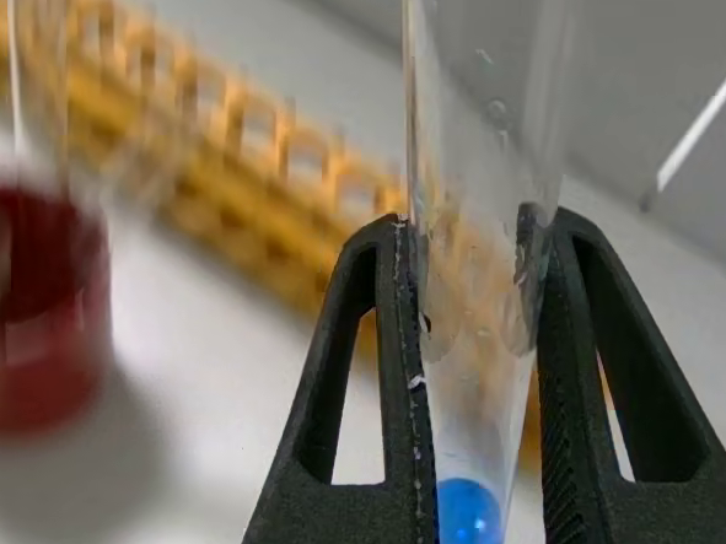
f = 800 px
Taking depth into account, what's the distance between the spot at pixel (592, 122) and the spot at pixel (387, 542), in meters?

0.455 meters.

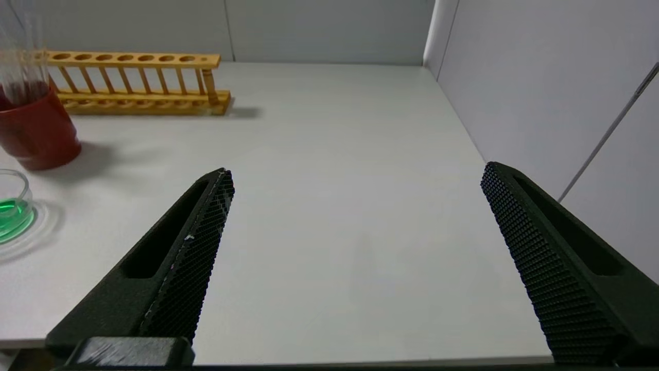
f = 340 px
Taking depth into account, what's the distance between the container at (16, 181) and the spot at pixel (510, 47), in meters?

0.644 meters.

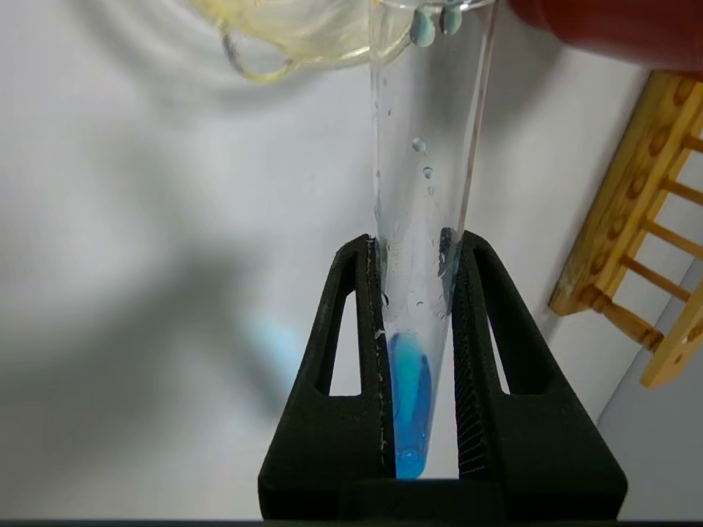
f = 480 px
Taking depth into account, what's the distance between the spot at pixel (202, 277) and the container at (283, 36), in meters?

0.094 meters.

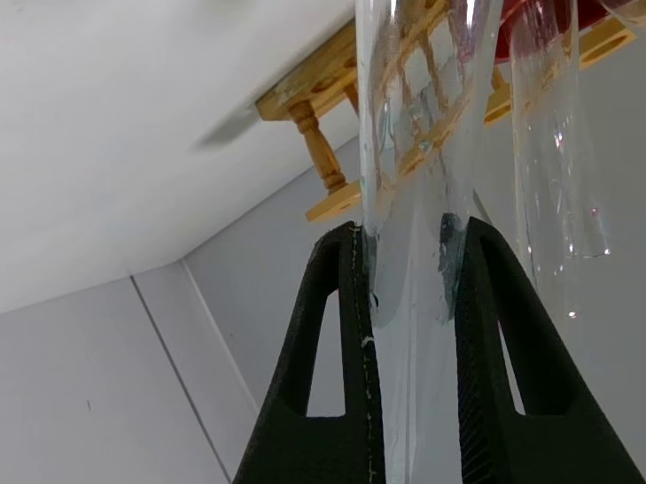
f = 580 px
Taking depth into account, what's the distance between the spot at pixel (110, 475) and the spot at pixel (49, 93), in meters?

0.474 meters.

